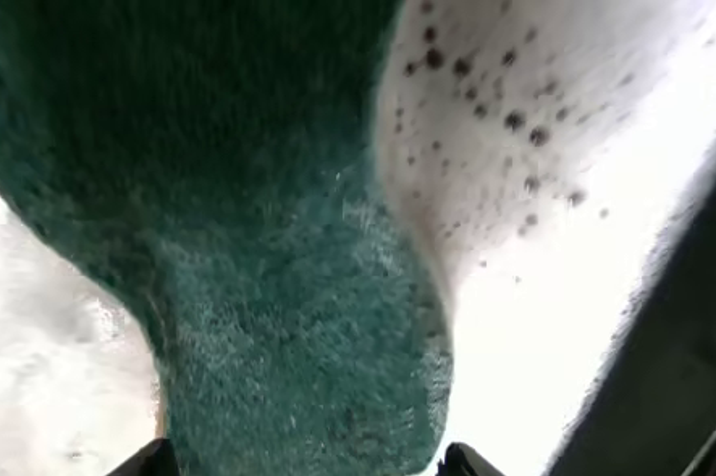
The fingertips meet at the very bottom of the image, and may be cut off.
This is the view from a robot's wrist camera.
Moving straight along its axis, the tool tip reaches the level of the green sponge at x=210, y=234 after 0.02 meters.
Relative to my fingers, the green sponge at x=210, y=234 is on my left.
